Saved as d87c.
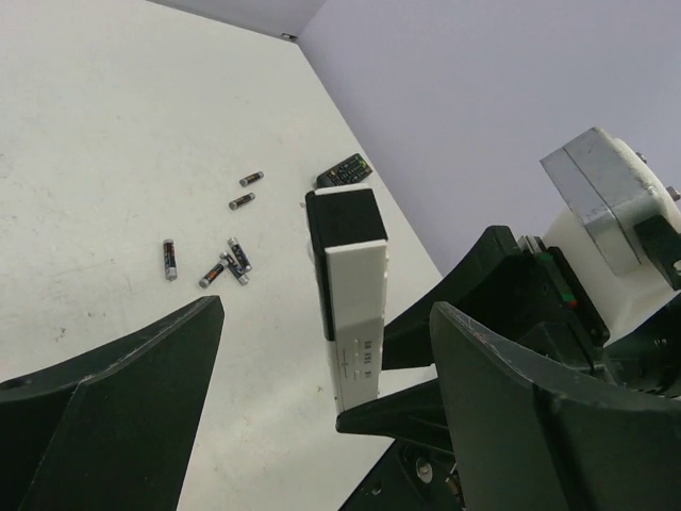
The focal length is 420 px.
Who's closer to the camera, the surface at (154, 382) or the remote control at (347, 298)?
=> The surface at (154, 382)
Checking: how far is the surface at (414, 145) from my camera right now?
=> 82.0 cm
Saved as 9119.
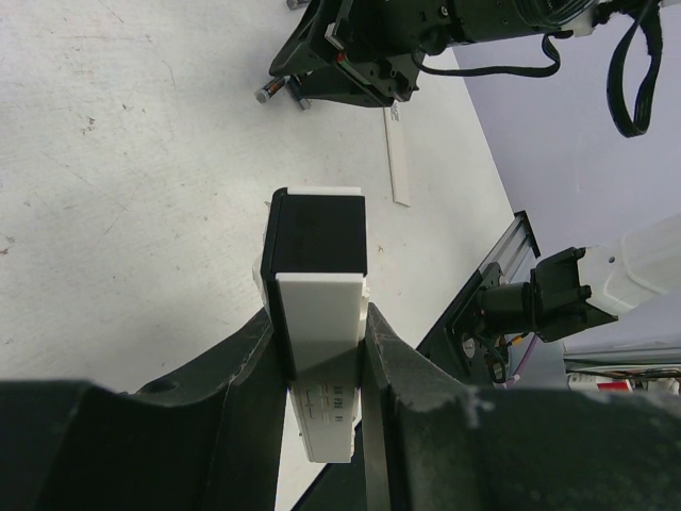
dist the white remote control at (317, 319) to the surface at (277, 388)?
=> 2.5 cm
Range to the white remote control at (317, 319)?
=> 10.0 cm
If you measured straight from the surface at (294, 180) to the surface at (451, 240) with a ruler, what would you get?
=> 26.5 cm
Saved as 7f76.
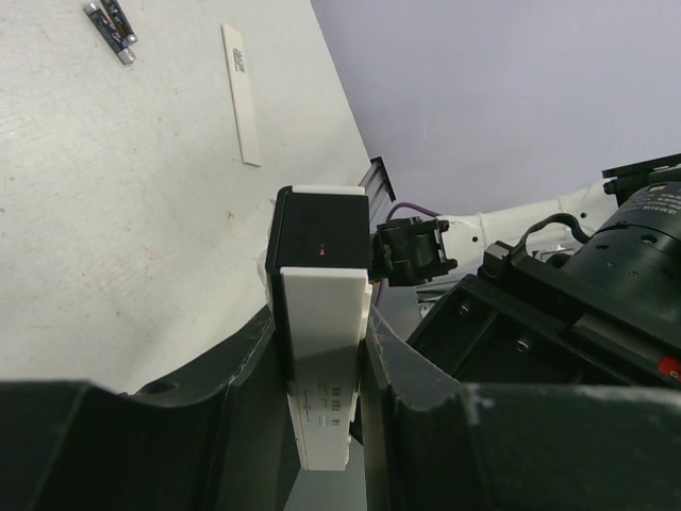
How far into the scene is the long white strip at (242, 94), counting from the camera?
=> 44.2 cm
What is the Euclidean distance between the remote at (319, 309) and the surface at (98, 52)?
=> 30.7 cm
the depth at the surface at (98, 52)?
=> 29.7 cm
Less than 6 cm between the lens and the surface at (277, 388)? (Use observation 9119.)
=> No
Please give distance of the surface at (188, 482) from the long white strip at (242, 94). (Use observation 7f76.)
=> 44.4 cm
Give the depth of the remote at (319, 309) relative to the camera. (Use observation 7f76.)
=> 9.6 cm
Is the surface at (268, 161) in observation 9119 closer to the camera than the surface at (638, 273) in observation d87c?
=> No
